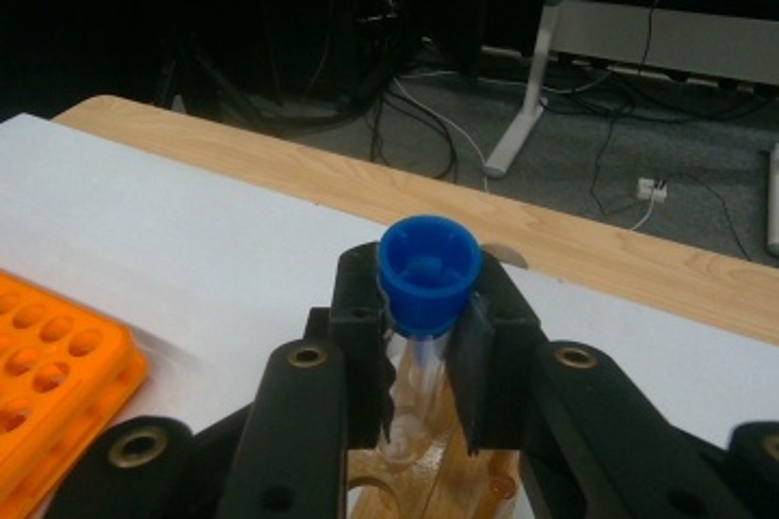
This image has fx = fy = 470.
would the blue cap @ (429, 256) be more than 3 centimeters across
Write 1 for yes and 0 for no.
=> 0
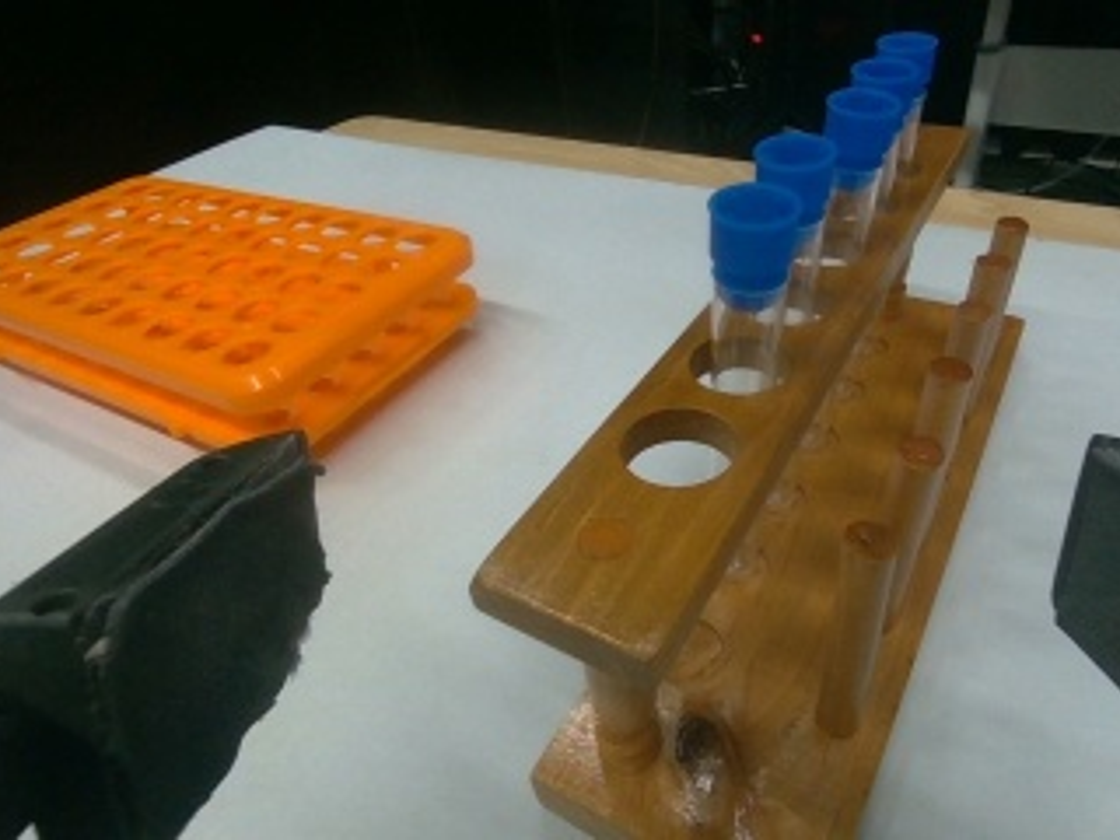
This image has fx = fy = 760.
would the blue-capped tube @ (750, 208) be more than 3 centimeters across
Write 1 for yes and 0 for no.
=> 0
